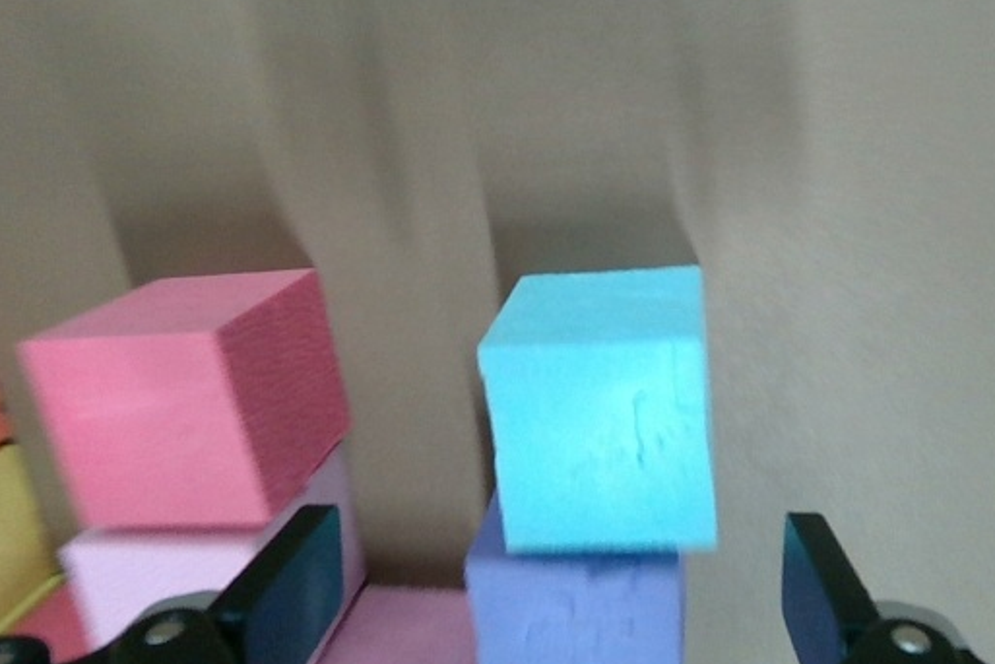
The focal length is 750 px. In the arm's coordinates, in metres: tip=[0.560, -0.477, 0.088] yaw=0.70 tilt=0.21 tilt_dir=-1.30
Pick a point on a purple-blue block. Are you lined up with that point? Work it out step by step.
Purple-blue block: pixel (577, 631)
Where the gripper would land: (583, 467)
Gap right in the picture ≈ -0.003 m
Gap up in the picture ≈ -0.052 m
Picture right, in the arm's axes = (cos(yaw), sin(yaw)) = (cos(0.70), sin(0.70)) = (0.765, 0.644)
Picture up, in the arm's axes = (-sin(yaw), cos(yaw)) = (-0.644, 0.765)
Move = gap right * picture right + gap up * picture up = -0.003 * (0.765, 0.644) + (-0.052) * (-0.644, 0.765) = (0.031, -0.042) m
New position = tip + move = (0.560, -0.477) + (0.031, -0.042) = (0.591, -0.519) m
Distance to move = sqrt(0.031^2 + (-0.042)^2) = 0.052 m
Lined up (within 0.02 m)? 0.052 >= 0.02, so no
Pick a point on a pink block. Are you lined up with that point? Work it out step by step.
Pink block: pixel (121, 569)
Where the gripper would land: (583, 467)
Gap right in the picture ≈ -0.138 m
Gap up in the picture ≈ -0.038 m
Picture right, in the arm's axes = (cos(yaw), sin(yaw)) = (cos(0.70), sin(0.70)) = (0.765, 0.644)
Picture up, in the arm's axes = (-sin(yaw), cos(yaw)) = (-0.644, 0.765)
Move = gap right * picture right + gap up * picture up = -0.138 * (0.765, 0.644) + (-0.038) * (-0.644, 0.765) = (-0.081, -0.118) m
New position = tip + move = (0.560, -0.477) + (-0.081, -0.118) = (0.479, -0.595) m
Distance to move = sqrt((-0.081)^2 + (-0.118)^2) = 0.143 m
Lined up (within 0.02 m)? 0.143 >= 0.02, so no
